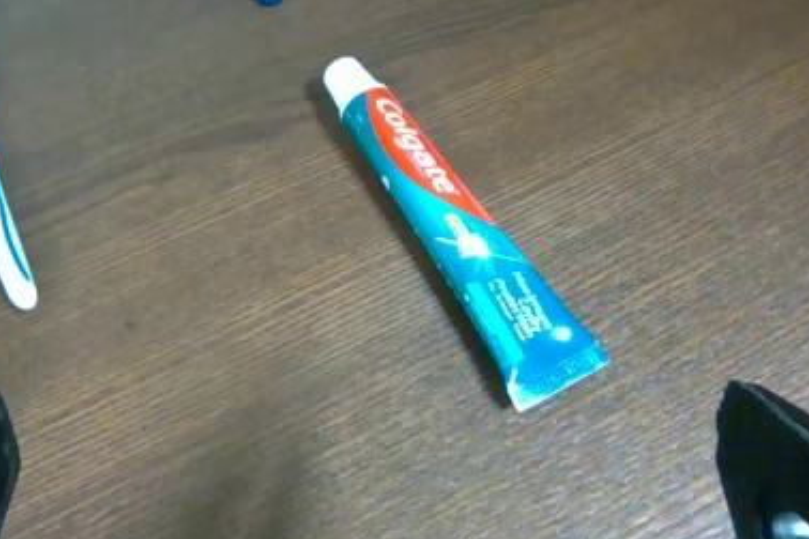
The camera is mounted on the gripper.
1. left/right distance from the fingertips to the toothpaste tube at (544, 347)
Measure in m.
Around 0.060 meters to the right.
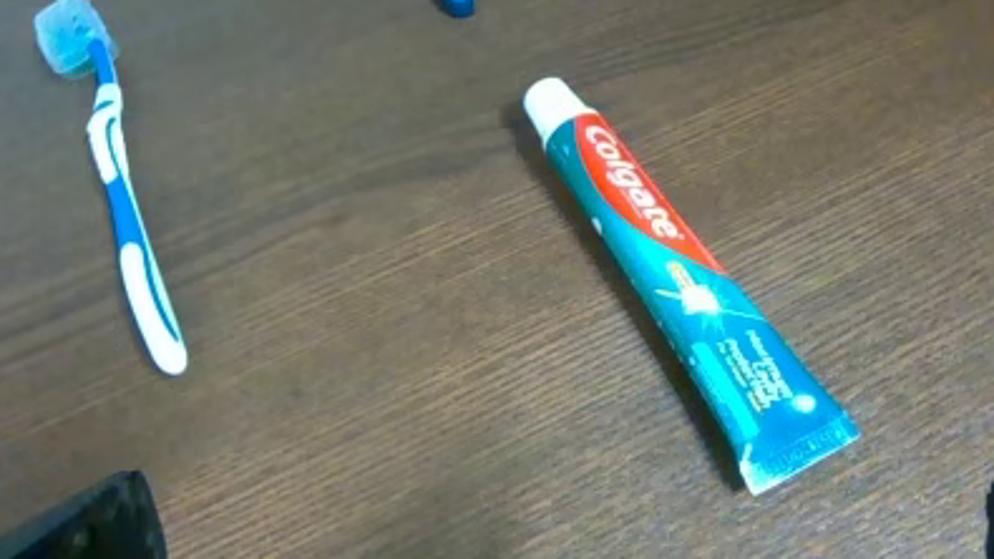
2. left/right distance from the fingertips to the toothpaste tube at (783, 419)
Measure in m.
Around 0.060 meters to the right.
